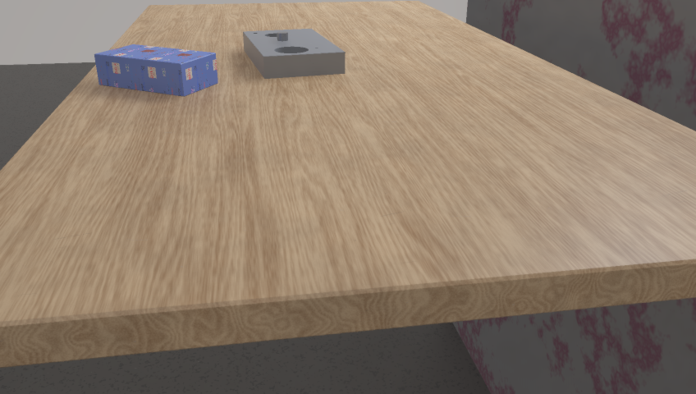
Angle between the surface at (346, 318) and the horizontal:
90°
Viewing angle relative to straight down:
65°
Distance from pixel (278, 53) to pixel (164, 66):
15.7 cm
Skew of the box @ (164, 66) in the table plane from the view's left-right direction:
24°
